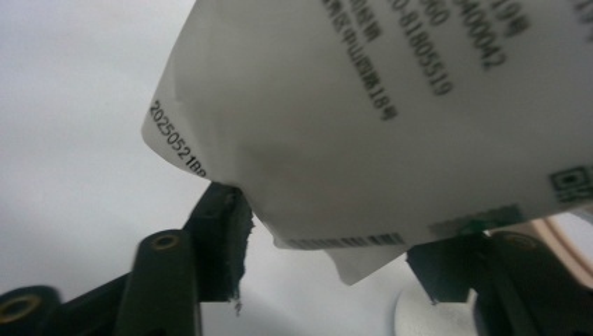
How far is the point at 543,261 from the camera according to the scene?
0.062 meters

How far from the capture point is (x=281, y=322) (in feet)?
0.457

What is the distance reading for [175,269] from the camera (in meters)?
0.062

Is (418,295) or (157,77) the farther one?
(157,77)

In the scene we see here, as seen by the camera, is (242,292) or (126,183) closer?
(242,292)

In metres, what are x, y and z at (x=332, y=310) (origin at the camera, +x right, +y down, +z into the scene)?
(0.018, 0.070, 0.149)

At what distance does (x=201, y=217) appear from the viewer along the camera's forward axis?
0.237 feet

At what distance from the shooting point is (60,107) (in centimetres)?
20.8

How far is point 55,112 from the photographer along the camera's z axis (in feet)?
0.665

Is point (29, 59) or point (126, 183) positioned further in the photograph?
point (29, 59)

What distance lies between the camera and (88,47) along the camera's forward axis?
0.895ft

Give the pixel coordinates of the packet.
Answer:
(391,126)

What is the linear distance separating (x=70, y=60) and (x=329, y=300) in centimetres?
27.5

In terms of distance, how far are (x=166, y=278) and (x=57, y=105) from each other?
212 millimetres

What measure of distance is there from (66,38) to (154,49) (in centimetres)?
7.3

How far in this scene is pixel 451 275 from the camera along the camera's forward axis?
7.4cm

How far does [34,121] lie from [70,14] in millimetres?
184

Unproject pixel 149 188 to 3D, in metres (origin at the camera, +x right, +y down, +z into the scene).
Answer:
(-0.086, 0.012, 0.176)
